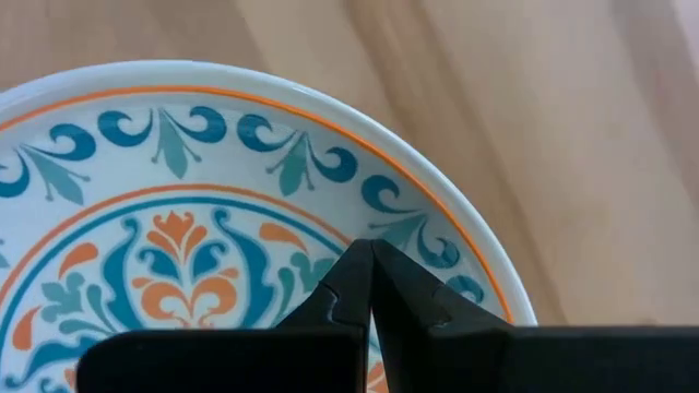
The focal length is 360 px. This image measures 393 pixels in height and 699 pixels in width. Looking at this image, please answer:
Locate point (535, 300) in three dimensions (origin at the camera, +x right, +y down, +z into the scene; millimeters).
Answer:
(66, 38, 125)

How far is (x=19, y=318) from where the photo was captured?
11.1 cm

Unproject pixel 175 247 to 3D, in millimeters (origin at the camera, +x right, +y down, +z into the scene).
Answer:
(-54, 17, 112)

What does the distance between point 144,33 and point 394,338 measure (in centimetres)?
12.0

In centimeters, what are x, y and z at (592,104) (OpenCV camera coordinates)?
(8.1, -2.9, 11.7)

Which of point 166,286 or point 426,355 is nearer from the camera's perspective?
point 426,355

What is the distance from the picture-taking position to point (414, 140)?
0.390ft

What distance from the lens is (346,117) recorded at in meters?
0.099

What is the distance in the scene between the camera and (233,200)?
0.357 feet

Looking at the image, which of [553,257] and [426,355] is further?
[553,257]

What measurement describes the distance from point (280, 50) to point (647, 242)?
14.1 centimetres

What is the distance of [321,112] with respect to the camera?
0.323ft

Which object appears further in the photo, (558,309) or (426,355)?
(558,309)

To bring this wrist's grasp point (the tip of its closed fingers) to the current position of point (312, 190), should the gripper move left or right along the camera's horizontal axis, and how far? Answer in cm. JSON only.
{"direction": "left", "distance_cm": 2.1}

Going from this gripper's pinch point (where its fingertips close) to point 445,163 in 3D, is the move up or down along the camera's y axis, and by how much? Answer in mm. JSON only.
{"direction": "up", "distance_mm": 29}

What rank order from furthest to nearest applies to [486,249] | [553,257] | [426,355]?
[553,257], [486,249], [426,355]

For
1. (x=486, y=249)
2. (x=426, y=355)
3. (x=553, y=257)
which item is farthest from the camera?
(x=553, y=257)

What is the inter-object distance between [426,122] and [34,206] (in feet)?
0.404

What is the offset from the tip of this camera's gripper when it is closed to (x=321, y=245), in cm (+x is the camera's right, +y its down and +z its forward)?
(-1.9, -0.2, 0.2)

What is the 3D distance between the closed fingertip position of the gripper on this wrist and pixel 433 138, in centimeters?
4.2

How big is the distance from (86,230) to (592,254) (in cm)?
16.6

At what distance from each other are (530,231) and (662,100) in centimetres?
6.0

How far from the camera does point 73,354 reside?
11.5 centimetres

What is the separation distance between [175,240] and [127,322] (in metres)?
0.033

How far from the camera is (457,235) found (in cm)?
10.3

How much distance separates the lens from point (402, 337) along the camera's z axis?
0.071 meters

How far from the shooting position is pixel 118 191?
10.7 centimetres
